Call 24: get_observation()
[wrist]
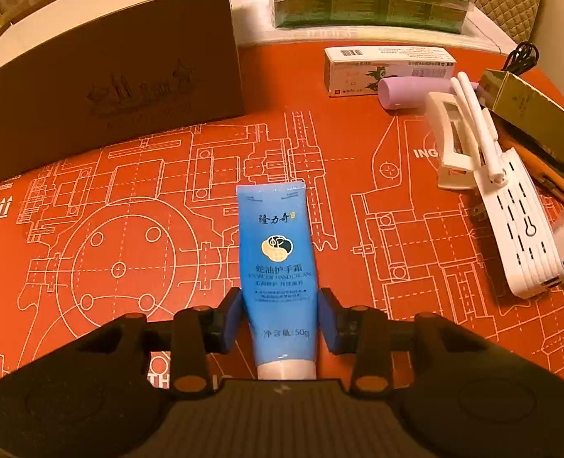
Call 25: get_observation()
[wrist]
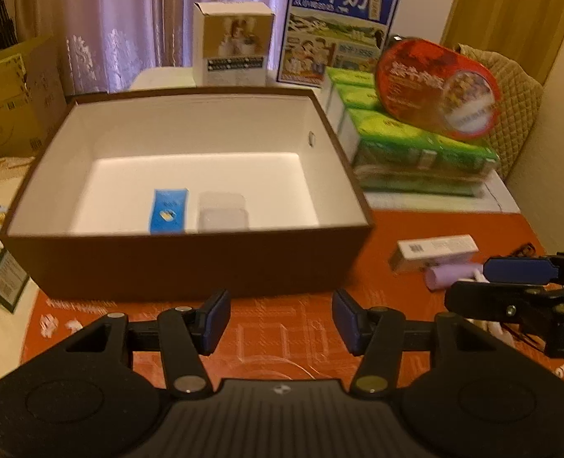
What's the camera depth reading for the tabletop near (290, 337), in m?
0.30 metres
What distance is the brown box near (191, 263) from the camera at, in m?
0.25 metres
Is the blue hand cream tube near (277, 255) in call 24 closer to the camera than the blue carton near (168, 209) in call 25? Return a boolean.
true
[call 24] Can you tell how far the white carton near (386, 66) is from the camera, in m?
0.23 metres
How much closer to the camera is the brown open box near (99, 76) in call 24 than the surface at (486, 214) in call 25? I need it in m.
0.29 metres
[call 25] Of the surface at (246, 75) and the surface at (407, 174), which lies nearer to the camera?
the surface at (407, 174)
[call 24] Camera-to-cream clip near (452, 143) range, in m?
0.19 metres
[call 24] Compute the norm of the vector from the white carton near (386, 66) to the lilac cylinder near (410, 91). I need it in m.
0.03 metres
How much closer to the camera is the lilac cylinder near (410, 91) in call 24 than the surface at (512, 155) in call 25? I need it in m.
0.61 metres
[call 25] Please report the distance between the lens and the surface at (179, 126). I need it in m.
0.41 metres
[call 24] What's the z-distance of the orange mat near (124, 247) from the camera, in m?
0.19 metres
